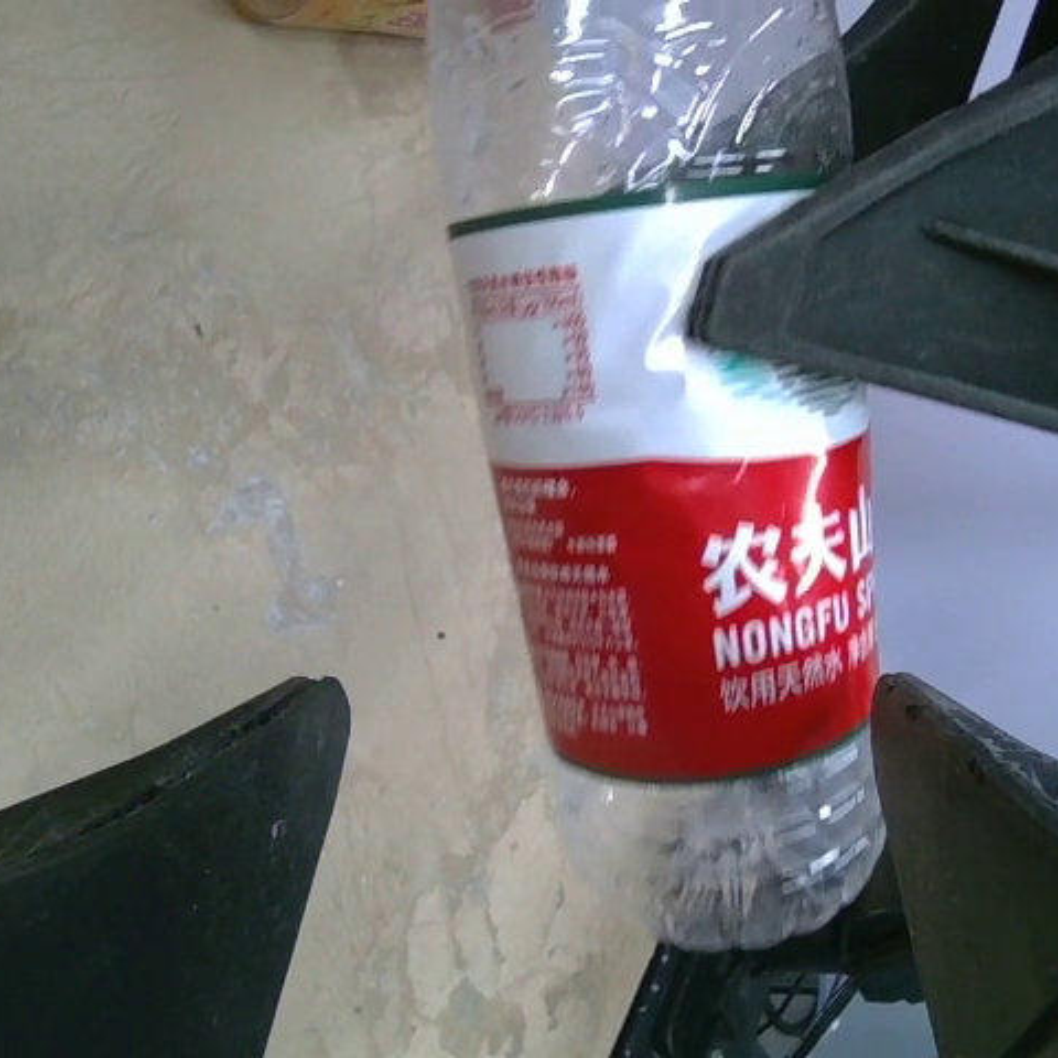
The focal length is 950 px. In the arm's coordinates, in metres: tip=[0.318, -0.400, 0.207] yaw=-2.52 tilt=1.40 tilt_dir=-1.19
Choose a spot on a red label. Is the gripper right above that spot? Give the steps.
Red label: at (695, 563)
Spot straight below the gripper: (605, 692)
Gap right in the picture ≈ -0.003 m
Gap up in the picture ≈ 0.016 m
Picture right, in the arm's axes = (cos(yaw), sin(yaw)) = (cos(-2.52), sin(-2.52)) = (-0.813, -0.582)
Picture up, in the arm's axes = (-sin(yaw), cos(yaw)) = (0.582, -0.813)
Move = gap right × picture right + gap up × picture up = -0.003 × (-0.813, -0.582) + 0.016 × (0.582, -0.813) = (0.012, -0.011) m
Goal = tip + move = (0.318, -0.400) + (0.012, -0.011) = (0.330, -0.411) m
Length of the move = √(0.012² + (-0.011)²) = 0.016 m
Lined up (within 0.02 m)? 0.016 < 0.02, so yes
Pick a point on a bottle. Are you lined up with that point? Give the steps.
Bottle: at (642, 126)
Spot straight below the gripper: (605, 692)
Gap right in the picture ≈ -0.037 m, ignoring height (the point only appears right of the landing spot because of the viewpoint)
Gap up in the picture ≈ 0.066 m
Picture right, in the arm's axes = (cos(yaw), sin(yaw)) = (cos(-2.52), sin(-2.52)) = (-0.813, -0.582)
Picture up, in the arm's axes = (-sin(yaw), cos(yaw)) = (0.582, -0.813)
Move = gap right × picture right + gap up × picture up = -0.037 × (-0.813, -0.582) + 0.066 × (0.582, -0.813) = (0.068, -0.032) m
Goal = tip + move = (0.318, -0.400) + (0.068, -0.032) = (0.386, -0.432) m
Length of the move = √(0.068² + (-0.032)²) = 0.075 m
Lined up (within 0.02 m)? 0.075 ≥ 0.02, so no
